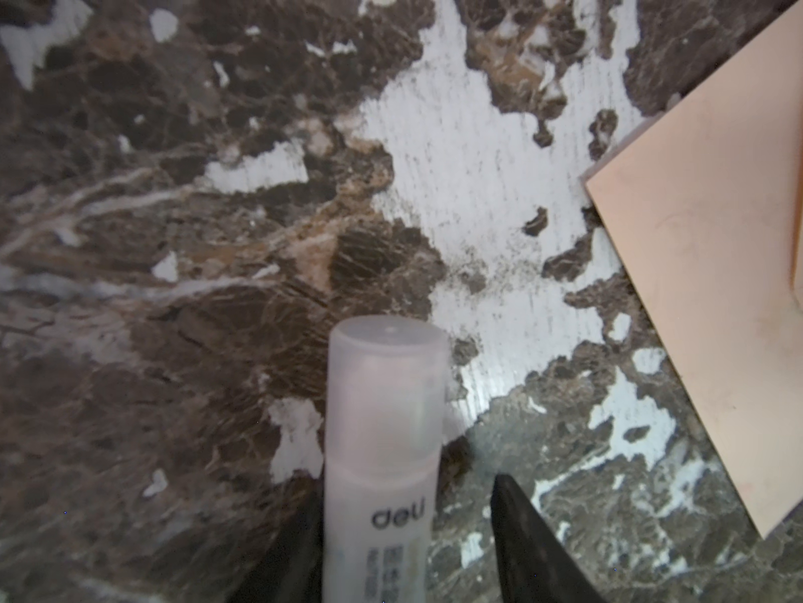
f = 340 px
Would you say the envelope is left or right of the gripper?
Right.
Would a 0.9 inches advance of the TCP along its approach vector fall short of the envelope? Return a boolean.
True
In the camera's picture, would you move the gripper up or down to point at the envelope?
Up.
